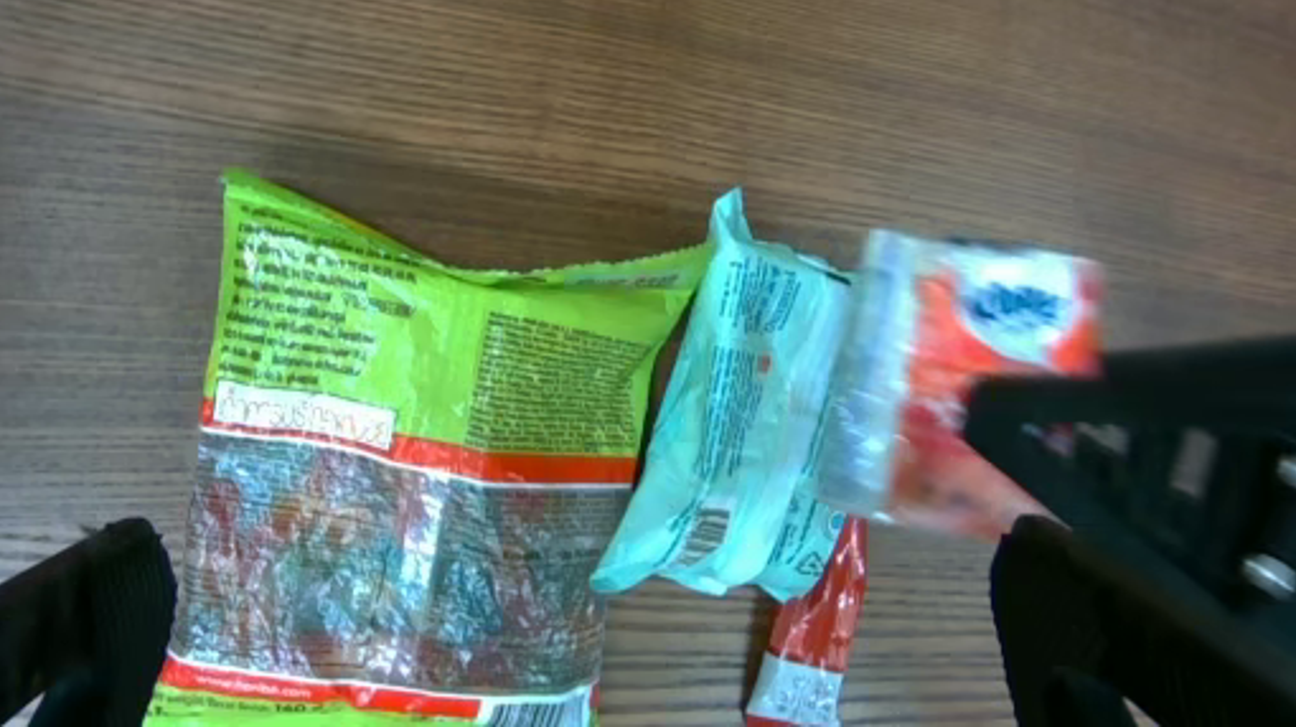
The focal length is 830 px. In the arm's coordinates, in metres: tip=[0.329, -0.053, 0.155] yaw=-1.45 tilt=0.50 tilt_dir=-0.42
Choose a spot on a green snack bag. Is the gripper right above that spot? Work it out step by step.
Green snack bag: at (423, 407)
Where the gripper would land: (451, 375)
Gap right in the image ~ -0.007 m
Gap up in the image ~ -0.009 m
Image right, in the arm's axes = (cos(yaw), sin(yaw)) = (cos(-1.45), sin(-1.45)) = (0.121, -0.993)
Image up, in the arm's axes = (-sin(yaw), cos(yaw)) = (0.993, 0.121)
Move = gap right * image right + gap up * image up = -0.007 * (0.121, -0.993) + (-0.009) * (0.993, 0.121) = (-0.010, 0.006) m
Goal = tip + move = (0.329, -0.053) + (-0.010, 0.006) = (0.319, -0.047) m
Distance to move = sqrt((-0.010)**2 + 0.006**2) = 0.012 m
Lined up (within 0.02 m)? 0.012 < 0.02, so yes
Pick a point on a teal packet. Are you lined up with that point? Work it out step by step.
Teal packet: at (728, 524)
Where the gripper would land: (451, 375)
Gap right in the image ~ 0.082 m
Gap up in the image ~ -0.047 m
Image right, in the arm's axes = (cos(yaw), sin(yaw)) = (cos(-1.45), sin(-1.45)) = (0.121, -0.993)
Image up, in the arm's axes = (-sin(yaw), cos(yaw)) = (0.993, 0.121)
Move = gap right * image right + gap up * image up = 0.082 * (0.121, -0.993) + (-0.047) * (0.993, 0.121) = (-0.037, -0.087) m
Goal = tip + move = (0.329, -0.053) + (-0.037, -0.087) = (0.292, -0.140) m
Distance to move = sqrt((-0.037)**2 + (-0.087)**2) = 0.095 m
Lined up (within 0.02 m)? 0.095 >= 0.02, so no
